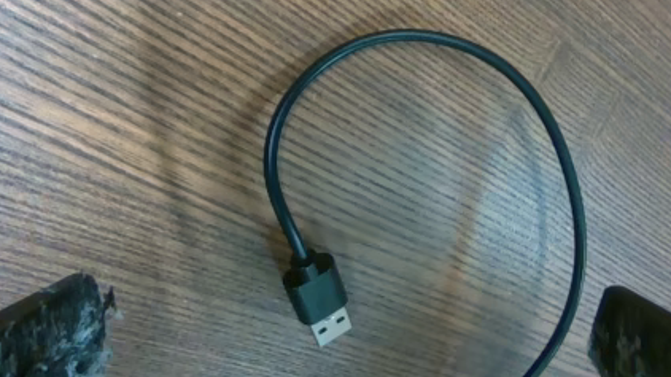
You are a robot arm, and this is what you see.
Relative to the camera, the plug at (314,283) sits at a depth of 142 mm.
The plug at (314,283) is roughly 15 mm across.
